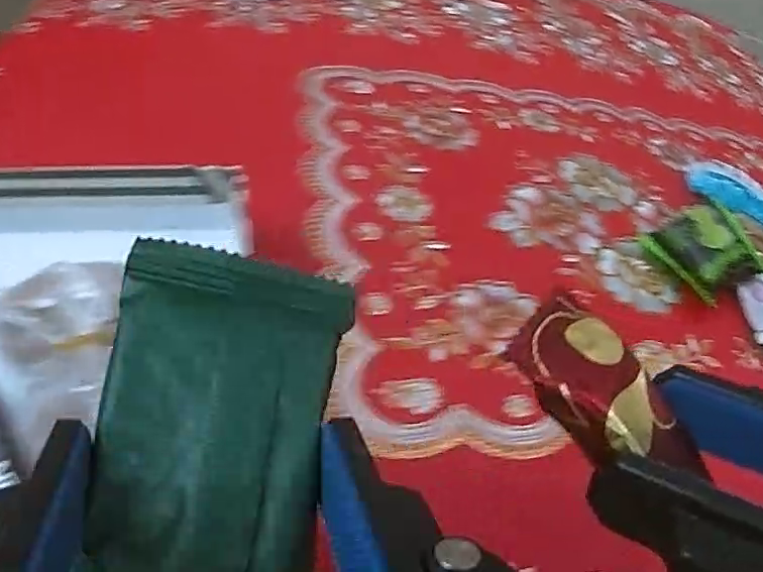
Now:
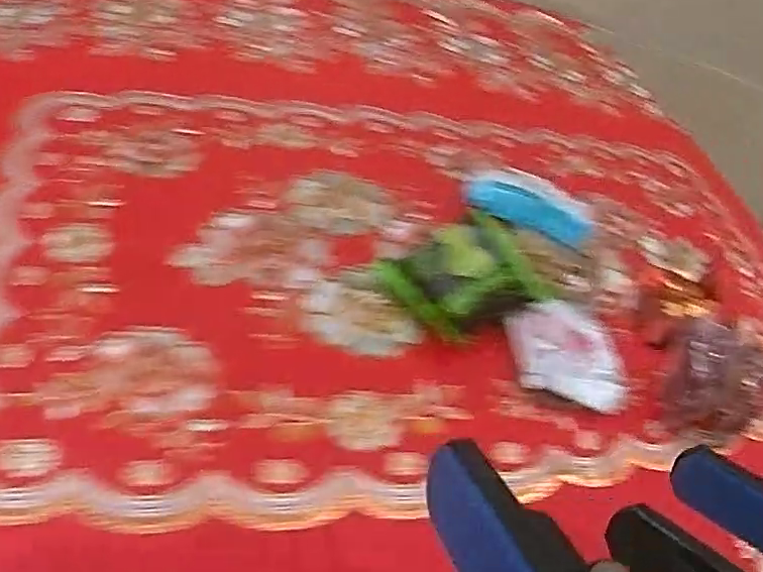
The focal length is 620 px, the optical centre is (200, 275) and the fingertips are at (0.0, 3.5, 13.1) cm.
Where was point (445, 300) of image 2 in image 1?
[702, 268]
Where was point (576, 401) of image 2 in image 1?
out of view
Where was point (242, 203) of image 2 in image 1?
[525, 177]
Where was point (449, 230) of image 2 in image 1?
[693, 209]
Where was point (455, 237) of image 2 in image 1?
[701, 214]
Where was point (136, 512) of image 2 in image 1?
[518, 441]
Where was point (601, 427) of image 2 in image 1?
out of view
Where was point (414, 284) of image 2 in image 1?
[669, 255]
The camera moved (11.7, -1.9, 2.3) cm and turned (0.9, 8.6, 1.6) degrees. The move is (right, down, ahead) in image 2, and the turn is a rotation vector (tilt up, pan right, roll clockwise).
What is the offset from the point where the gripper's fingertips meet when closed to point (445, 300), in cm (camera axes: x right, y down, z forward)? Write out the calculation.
In image 1: (702, 268)
Lens distortion: too large to triangulate
Depth: about 26.7 cm
Right of the camera: about 11.2 cm
Down from the camera: about 1.2 cm
Offset = (right, down, depth) - fingertips = (11.2, 1.2, 26.7) - (0.0, 3.5, 13.1) = (11.2, -2.3, 13.6) cm
Between the fingers? no
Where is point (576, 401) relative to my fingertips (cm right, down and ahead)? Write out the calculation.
In image 1: out of view, so can't triangulate
Depth: about 24.6 cm
Right of the camera: about 17.5 cm
Down from the camera: about 5.9 cm
Offset = (right, down, depth) - fingertips = (17.5, 5.9, 24.6) - (0.0, 3.5, 13.1) = (17.5, 2.4, 11.5) cm
Between the fingers? no
